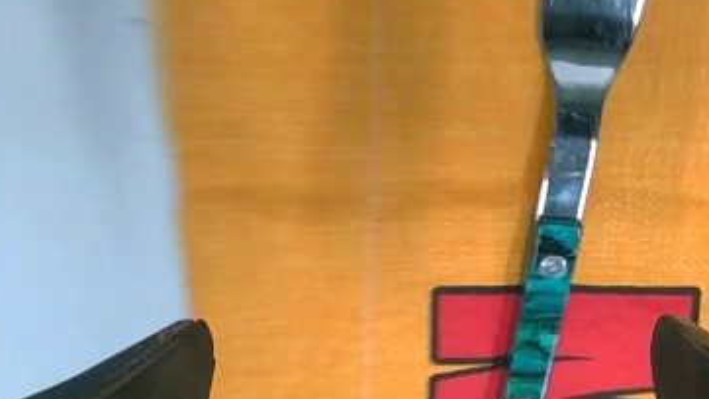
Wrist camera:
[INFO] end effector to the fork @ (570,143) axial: 6 centimeters
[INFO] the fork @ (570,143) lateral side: Right
